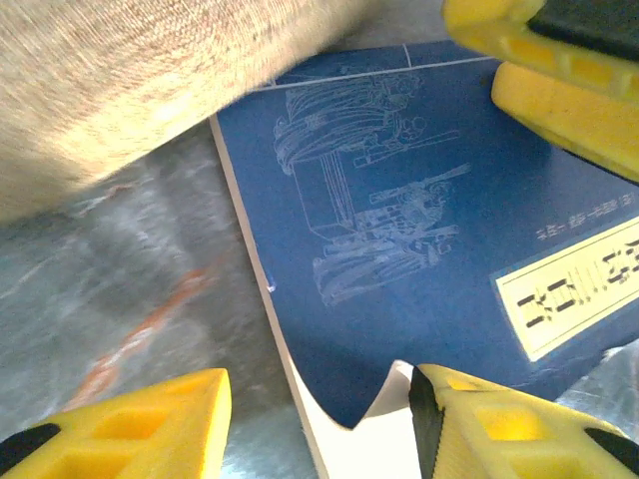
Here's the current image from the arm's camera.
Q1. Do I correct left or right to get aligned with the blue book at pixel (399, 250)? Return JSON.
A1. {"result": "right"}

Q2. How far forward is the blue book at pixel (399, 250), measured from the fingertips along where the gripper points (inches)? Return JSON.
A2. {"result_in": 1.7}

